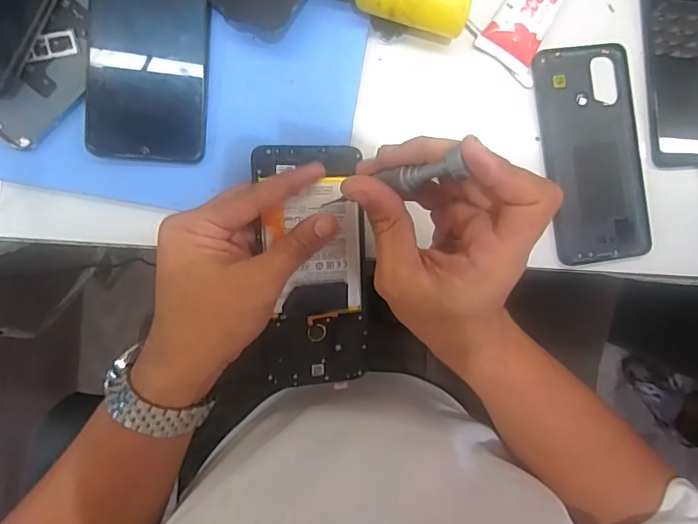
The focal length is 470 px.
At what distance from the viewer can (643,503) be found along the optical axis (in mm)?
316

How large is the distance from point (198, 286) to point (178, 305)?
0.056 ft

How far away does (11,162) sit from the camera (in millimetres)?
333

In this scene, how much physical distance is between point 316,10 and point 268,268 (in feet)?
0.64

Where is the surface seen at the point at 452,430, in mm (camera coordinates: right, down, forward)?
(84, 133, 369)

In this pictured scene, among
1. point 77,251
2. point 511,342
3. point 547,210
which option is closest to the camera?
point 547,210

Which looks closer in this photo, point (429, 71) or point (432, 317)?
point (432, 317)

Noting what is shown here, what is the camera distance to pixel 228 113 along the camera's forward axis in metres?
0.34

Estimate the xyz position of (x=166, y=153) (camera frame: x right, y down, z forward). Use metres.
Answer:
(-0.122, -0.074, 0.334)

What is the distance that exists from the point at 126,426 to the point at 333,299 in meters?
0.14

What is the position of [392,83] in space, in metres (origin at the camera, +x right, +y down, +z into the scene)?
(0.035, -0.137, 0.355)

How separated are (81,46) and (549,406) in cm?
39.6

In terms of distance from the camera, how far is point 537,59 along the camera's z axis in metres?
0.35

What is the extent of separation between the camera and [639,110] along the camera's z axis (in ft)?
1.15

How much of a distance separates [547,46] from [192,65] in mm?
262

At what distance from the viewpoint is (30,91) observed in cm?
33.5

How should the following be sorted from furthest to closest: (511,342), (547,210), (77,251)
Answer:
(77,251)
(511,342)
(547,210)

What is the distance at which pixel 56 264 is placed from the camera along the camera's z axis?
615 mm

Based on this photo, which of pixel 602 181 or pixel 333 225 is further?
pixel 602 181

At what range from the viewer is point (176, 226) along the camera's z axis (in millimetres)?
283

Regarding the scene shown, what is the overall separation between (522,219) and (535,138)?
6.66 inches

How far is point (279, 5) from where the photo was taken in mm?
313

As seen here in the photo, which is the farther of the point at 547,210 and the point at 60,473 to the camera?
the point at 60,473
